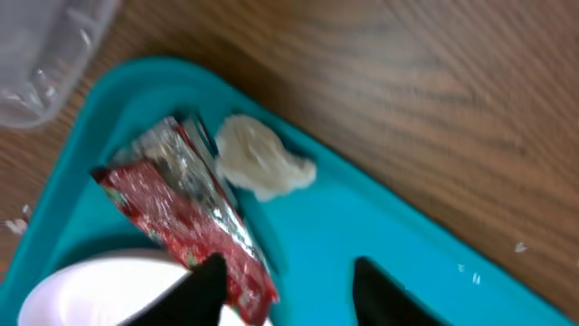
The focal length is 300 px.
1. Hey, how would you shift the white plate located at (101, 290) so it ends up where the wrapper located at (164, 188) is? Use the camera's left/right, up/down and forward/back.
right by 2.7 inches, up by 3.0 inches and back by 2.2 inches
2. Do you think the white tissue is too wide for the gripper fingers if they open to 3 inches?
nope
3. To bring the white plate located at (101, 290) to the white tissue, is the motion to the right or to the left in the image?
right
4. With the white plate located at (101, 290) as the fixed target, is the white tissue moved down or up in the image?
down
